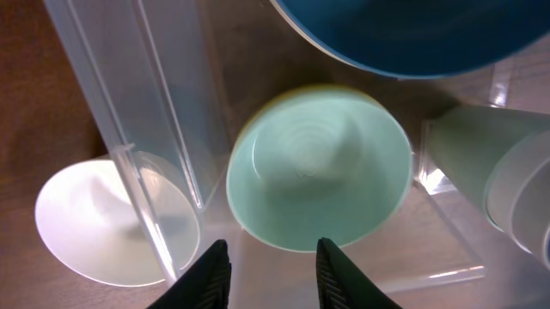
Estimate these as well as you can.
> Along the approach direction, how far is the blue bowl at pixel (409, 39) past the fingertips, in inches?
4.8 in
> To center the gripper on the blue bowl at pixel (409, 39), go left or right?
Right
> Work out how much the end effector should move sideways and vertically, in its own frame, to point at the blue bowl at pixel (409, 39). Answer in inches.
3.4 in to the right and 2.4 in up
